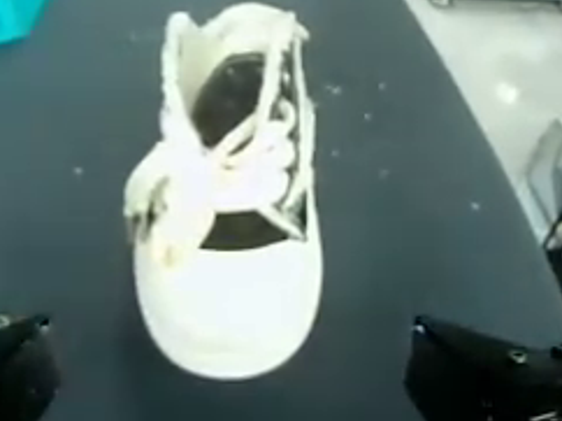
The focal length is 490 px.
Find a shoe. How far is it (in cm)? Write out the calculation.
Position in the image: (219, 201)
Opposite edges: (127, 198), (313, 186)
Span in pixels = √((313 - 127)² + (198 - 186)²) = 186 px
Physical span ≈ 9.1 cm
Distance from the camera = focal length × physical span / span in pixels = 490 × 9.1 / 186 = 24.0 cm
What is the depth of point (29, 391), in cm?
9.0
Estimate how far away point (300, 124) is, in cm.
25.8
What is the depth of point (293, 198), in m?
0.23
